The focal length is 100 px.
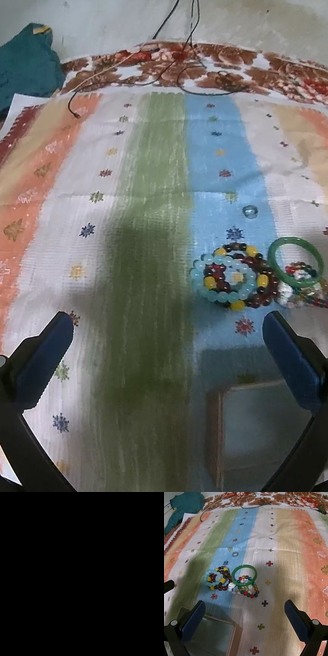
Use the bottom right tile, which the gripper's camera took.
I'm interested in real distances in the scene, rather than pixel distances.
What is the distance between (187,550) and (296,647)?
0.55 m

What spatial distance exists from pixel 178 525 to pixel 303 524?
0.92 meters

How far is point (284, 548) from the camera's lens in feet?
1.00

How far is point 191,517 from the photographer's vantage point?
63.9cm

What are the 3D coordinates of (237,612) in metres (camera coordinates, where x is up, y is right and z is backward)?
(-0.095, -0.022, -0.233)

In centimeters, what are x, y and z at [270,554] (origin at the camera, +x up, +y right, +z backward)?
(6.3, 7.7, -30.4)

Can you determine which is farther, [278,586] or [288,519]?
[288,519]

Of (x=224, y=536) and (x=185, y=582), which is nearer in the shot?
(x=185, y=582)

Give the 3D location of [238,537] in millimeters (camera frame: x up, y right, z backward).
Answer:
(146, -32, -384)

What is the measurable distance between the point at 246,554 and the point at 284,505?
484 millimetres

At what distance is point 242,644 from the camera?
0.18m

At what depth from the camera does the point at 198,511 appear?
68.4 cm

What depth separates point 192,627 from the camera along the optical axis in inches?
2.85

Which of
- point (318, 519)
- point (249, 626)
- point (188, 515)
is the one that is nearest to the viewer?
point (249, 626)

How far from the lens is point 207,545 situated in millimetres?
394

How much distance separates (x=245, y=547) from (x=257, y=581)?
0.14 metres

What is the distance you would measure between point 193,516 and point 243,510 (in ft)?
1.51

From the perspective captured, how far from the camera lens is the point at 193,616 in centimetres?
7.9

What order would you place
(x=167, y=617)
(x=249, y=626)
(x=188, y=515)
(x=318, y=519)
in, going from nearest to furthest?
1. (x=249, y=626)
2. (x=167, y=617)
3. (x=318, y=519)
4. (x=188, y=515)

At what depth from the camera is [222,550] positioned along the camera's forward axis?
1.177 feet

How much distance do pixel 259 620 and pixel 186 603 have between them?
22.6cm

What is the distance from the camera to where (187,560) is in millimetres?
368

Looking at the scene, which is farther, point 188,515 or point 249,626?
point 188,515
